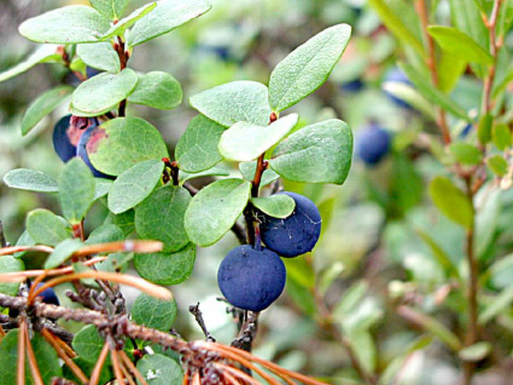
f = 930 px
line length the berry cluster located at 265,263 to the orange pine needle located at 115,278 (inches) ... 0.9
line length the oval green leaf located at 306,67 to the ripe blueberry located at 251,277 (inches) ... 1.1
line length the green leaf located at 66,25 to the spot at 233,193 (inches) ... 1.3
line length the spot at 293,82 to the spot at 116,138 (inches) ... 1.0
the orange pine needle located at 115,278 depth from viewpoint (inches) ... 4.3
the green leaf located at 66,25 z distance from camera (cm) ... 12.8
